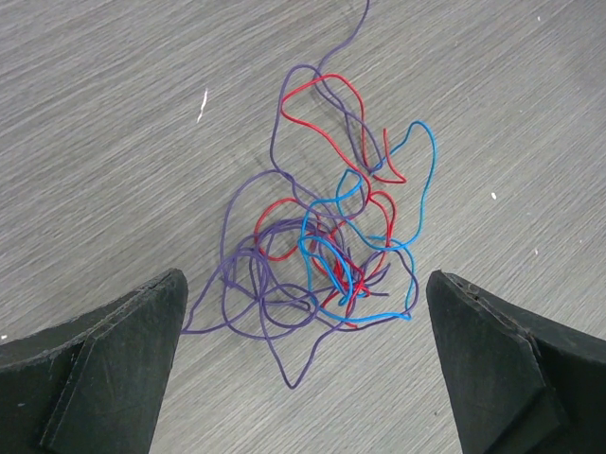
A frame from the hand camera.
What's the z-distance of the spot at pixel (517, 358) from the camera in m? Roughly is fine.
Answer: 0.08 m
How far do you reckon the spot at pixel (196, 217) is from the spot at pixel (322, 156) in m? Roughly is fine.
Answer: 0.10 m
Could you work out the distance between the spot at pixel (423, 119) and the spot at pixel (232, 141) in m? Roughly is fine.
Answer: 0.15 m
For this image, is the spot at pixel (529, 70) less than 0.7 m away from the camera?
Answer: yes
